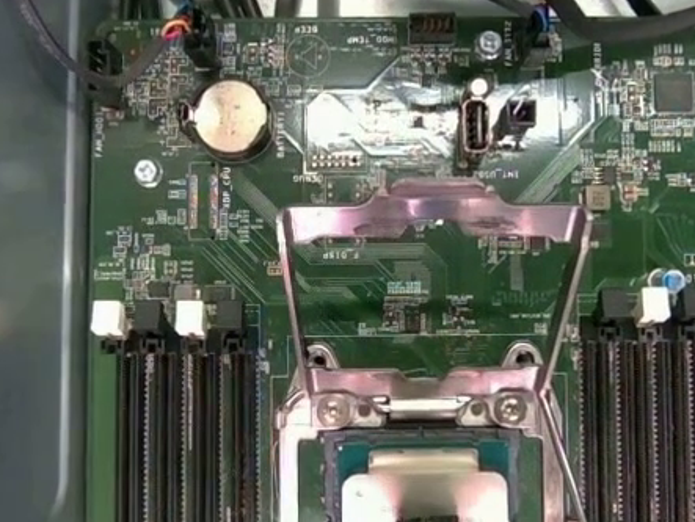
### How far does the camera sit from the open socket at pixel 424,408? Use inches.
6.4 inches

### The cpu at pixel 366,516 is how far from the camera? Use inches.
6.2 inches

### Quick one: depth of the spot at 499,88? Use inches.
6.9 inches

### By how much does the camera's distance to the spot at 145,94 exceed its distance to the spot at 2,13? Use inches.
1.3 inches

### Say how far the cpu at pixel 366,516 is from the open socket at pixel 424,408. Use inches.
1.2 inches

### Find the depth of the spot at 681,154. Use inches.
6.7 inches

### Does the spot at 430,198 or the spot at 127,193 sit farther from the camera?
the spot at 127,193

